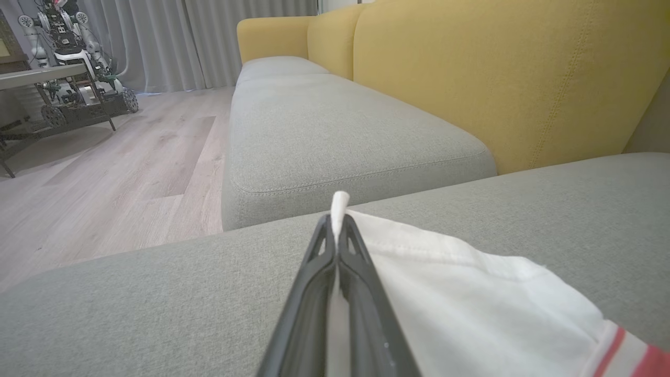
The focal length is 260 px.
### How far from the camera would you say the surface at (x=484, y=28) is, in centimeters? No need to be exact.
Its depth is about 54 centimeters.

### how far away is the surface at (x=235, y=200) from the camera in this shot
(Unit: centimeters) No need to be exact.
42 centimeters from the camera.

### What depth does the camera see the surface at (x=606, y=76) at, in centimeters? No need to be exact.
Around 42 centimeters.

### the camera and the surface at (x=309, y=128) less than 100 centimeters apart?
yes

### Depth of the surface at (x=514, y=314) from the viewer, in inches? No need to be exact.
6 inches.

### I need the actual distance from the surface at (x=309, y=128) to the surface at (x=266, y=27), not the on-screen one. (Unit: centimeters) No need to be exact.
Best guess: 218 centimeters.

